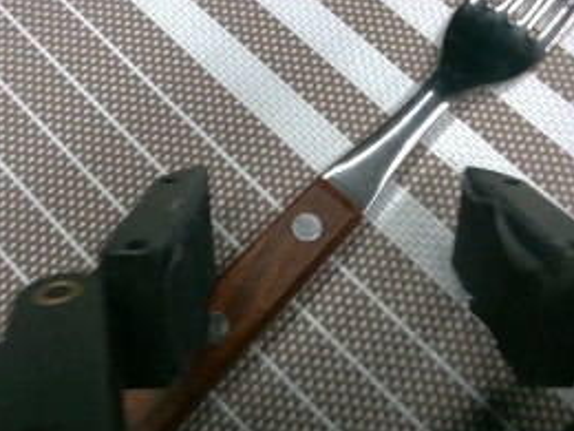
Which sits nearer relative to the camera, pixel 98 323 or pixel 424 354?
pixel 98 323

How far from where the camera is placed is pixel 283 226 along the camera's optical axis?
0.106 metres

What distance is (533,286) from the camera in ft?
0.232

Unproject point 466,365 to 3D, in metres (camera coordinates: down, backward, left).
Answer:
(0.032, -0.101, -0.039)

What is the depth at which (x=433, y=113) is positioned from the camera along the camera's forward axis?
0.117 m

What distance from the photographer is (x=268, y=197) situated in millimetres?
113

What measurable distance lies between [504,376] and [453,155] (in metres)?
0.051

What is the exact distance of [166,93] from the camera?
0.397ft

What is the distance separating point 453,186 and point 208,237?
0.194 ft

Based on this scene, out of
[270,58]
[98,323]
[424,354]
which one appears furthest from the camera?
[270,58]

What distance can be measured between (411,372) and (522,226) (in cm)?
4.1

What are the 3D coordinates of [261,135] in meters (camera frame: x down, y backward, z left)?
(-0.019, -0.117, 0.006)

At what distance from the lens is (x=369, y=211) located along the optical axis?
0.111 meters

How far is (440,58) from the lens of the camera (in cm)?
12.1

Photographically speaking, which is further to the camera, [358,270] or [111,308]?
[358,270]

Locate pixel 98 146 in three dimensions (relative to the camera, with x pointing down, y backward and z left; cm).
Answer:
(-1.6, -11.8, 4.6)

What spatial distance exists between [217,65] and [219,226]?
0.042m

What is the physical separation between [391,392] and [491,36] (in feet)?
0.300

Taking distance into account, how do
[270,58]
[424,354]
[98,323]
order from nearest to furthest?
[98,323] → [424,354] → [270,58]

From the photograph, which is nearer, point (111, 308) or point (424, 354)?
point (111, 308)

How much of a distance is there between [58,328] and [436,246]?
0.257ft

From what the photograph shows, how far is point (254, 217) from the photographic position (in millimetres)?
112

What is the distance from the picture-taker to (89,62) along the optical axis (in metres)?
0.124
